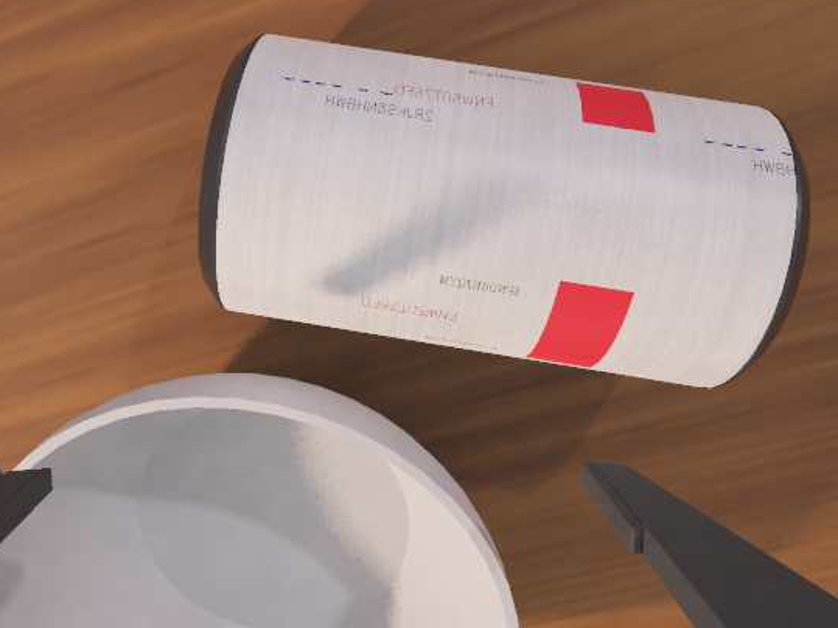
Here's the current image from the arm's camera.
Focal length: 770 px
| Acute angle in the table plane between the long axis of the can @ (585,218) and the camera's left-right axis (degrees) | 10 |
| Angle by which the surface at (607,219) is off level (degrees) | 18 |
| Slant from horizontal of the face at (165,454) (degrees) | 0 |
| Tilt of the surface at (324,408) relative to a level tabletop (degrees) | 83 |
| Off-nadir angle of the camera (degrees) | 23 |
